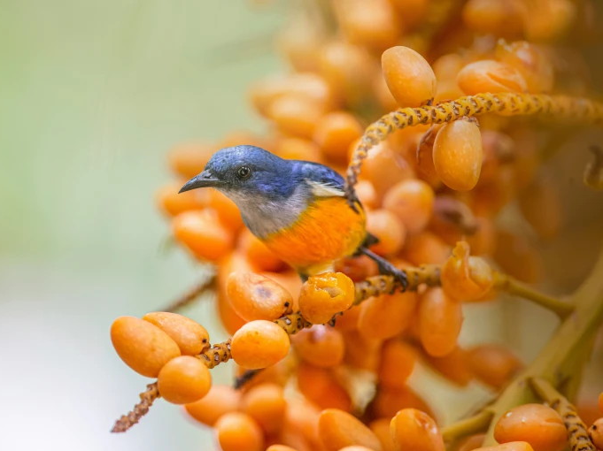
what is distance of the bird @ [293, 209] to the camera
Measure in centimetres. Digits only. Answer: 28.3
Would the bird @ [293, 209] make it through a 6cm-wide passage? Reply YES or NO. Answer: YES
